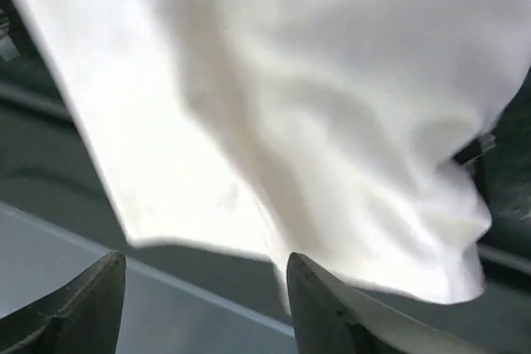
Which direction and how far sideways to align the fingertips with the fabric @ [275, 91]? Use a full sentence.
The sideways correction needed to align the end effector with the fabric @ [275, 91] is 2.9 cm right.

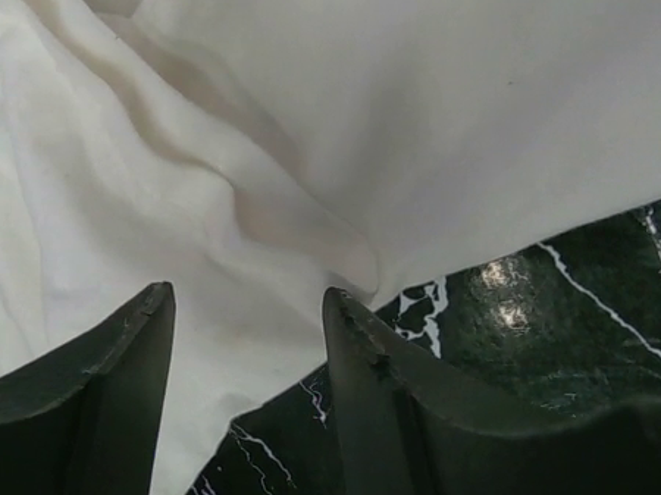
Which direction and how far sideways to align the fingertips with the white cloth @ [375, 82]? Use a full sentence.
The sideways correction needed to align the end effector with the white cloth @ [375, 82] is 3.3 cm right.

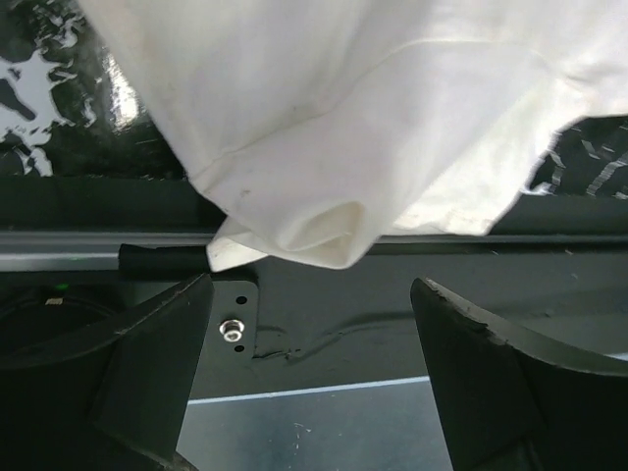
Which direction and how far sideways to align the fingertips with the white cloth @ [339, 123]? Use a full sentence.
The sideways correction needed to align the end effector with the white cloth @ [339, 123] is 1.1 cm right.

